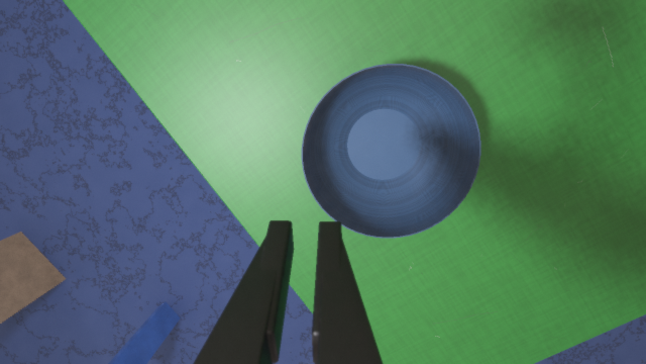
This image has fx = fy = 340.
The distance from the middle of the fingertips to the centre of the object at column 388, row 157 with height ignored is 0.05 meters.
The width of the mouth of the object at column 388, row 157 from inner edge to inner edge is 0.14 meters.
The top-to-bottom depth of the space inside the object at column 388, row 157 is 0.05 meters.
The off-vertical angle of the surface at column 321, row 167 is 37°.
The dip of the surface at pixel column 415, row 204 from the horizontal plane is 53°.
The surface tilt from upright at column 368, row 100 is 55°.
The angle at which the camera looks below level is 73°.
